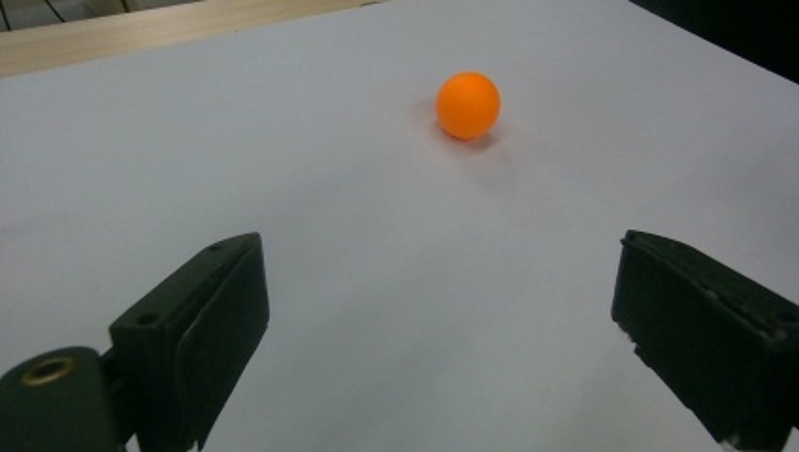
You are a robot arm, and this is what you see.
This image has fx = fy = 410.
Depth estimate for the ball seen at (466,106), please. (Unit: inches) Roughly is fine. 9 in
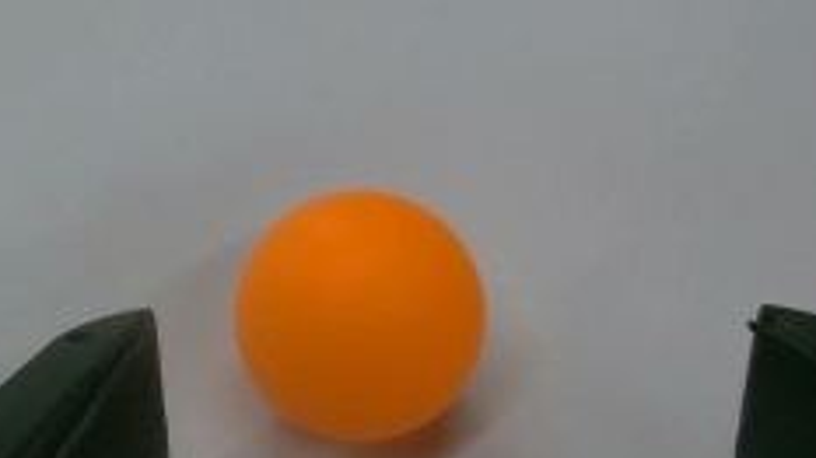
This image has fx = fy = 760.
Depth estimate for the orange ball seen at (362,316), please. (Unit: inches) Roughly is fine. 4 in
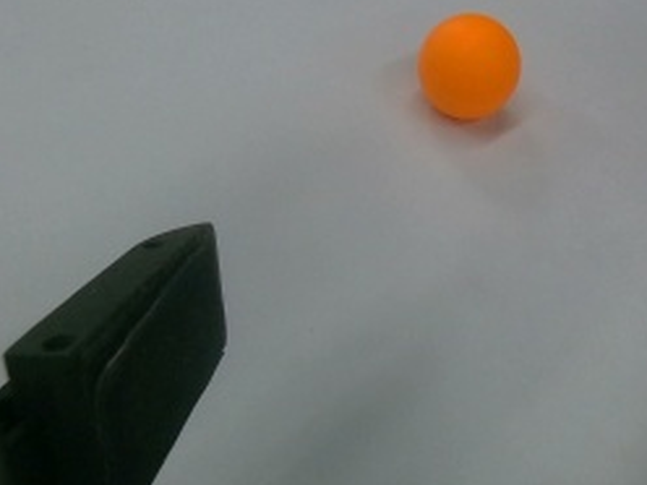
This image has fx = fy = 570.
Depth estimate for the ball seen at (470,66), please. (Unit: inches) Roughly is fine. 8 in
